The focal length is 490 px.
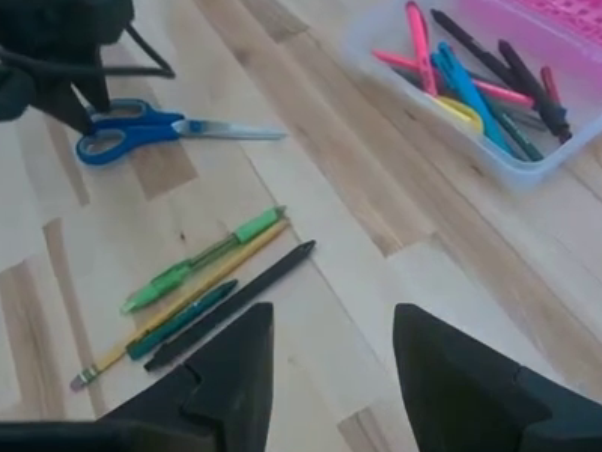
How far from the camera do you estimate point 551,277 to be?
1.087 feet

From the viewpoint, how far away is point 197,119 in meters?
0.449

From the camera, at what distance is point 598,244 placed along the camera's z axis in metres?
0.341

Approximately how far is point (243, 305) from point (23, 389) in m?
0.161

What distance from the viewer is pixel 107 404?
0.315m

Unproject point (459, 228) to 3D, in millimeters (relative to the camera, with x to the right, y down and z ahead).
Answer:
(115, 2, 360)

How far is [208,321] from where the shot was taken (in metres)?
0.337

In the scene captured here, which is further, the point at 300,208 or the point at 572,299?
the point at 300,208

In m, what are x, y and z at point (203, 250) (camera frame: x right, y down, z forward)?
(-0.074, 0.019, 0.372)

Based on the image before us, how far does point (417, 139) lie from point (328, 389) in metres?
0.217

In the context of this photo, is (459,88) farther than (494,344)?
Yes

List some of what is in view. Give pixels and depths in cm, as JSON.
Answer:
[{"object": "green marker", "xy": [205, 258], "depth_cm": 36.5}, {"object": "yellow pencil", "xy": [190, 299], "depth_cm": 34.9}]

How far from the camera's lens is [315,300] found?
1.115ft

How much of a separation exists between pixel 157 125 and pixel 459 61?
10.89 inches

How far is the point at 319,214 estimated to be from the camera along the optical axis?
37.8cm

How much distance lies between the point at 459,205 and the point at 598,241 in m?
0.095

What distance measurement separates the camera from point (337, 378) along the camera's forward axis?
0.309m

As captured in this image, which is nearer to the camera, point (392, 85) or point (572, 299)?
point (572, 299)
